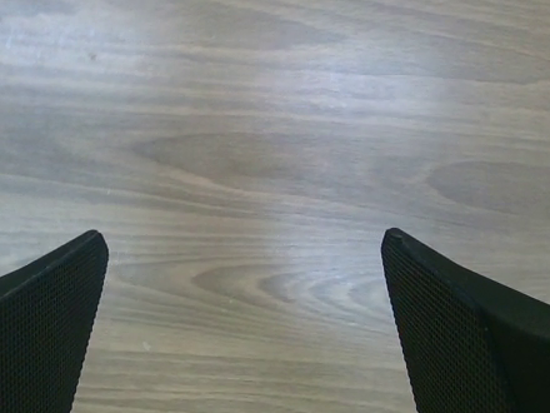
Report the depth value at the surface at (163, 327). In meters, please.
Answer:
It's about 0.267m away.
What's the depth to the surface at (389, 179) in meters?
Answer:
Around 0.269m.
please estimate depth for the surface at (240, 289)
In meters, please.
Answer:
I'd estimate 0.269m.
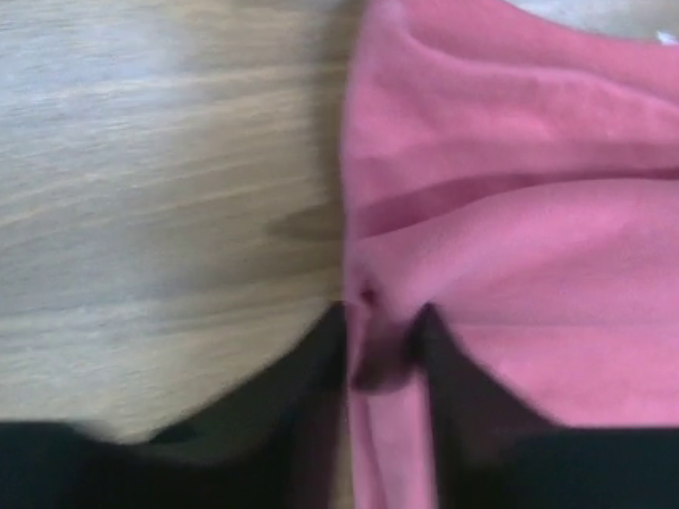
Report the depth value at the surface at (419, 312). In meters, please.
Answer:
It's about 0.150m away.
What's the depth to the surface at (547, 498) in meters?
Answer:
Around 0.030m.
please estimate depth for the surface at (5, 226)
In meters, please.
Answer:
I'd estimate 0.166m.
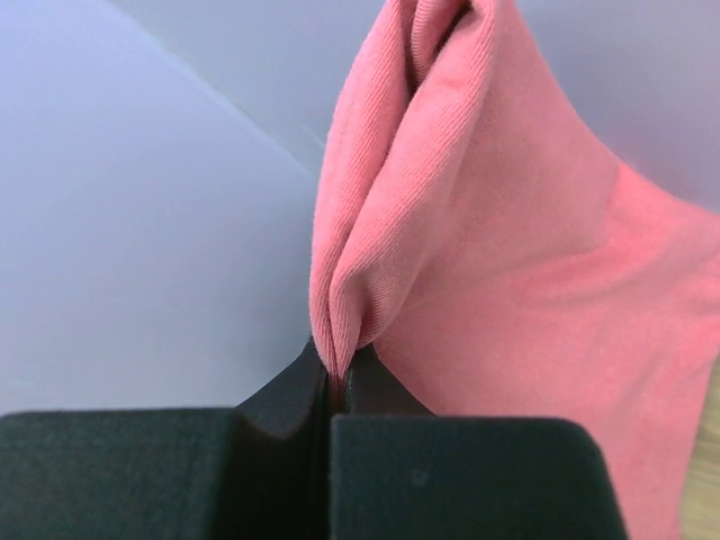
Report the depth value at the surface at (47, 395). In meters, please.
Answer:
It's about 0.256m away.
What's the depth to the surface at (60, 246) in meters?
Answer:
Around 0.248m.
please estimate depth for the surface at (320, 142)
In meters, please.
Answer:
I'd estimate 0.327m.
